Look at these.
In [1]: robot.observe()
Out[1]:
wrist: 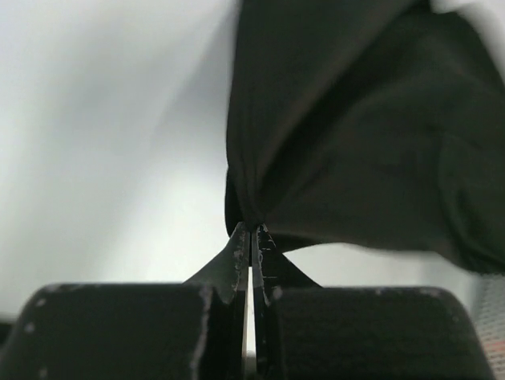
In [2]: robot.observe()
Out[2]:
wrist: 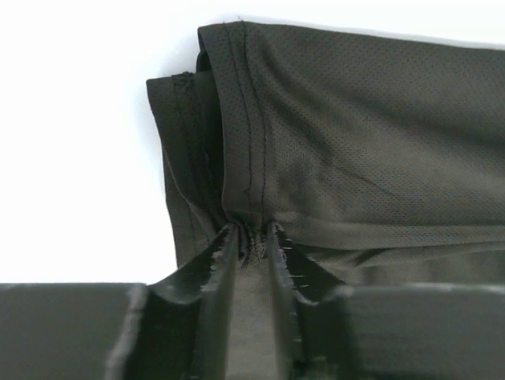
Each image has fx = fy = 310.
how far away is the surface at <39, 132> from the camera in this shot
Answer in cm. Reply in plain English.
The estimated depth of the surface at <39, 132> from the camera is 12.6 centimetres.
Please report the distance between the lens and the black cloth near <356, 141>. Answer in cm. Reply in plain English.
Seen from the camera, the black cloth near <356, 141> lies at a depth of 12.2 centimetres.
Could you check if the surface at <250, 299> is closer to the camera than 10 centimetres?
no
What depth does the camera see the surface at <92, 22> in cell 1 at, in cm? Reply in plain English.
The depth of the surface at <92, 22> in cell 1 is 27.4 centimetres.
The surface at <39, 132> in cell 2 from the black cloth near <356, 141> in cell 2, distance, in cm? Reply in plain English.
A straight line from the surface at <39, 132> in cell 2 to the black cloth near <356, 141> in cell 2 would be 13.2 centimetres long.
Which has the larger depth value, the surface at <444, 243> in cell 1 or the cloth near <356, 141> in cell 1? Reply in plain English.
Looking at the surface at <444, 243> in cell 1 and the cloth near <356, 141> in cell 1, the one further back is the surface at <444, 243> in cell 1.
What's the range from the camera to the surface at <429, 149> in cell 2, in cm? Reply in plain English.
The surface at <429, 149> in cell 2 lies at roughly 12.5 centimetres from the camera.
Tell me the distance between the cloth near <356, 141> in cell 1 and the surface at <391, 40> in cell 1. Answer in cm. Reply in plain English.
As the crow flies, the cloth near <356, 141> in cell 1 to the surface at <391, 40> in cell 1 is 11.0 centimetres.
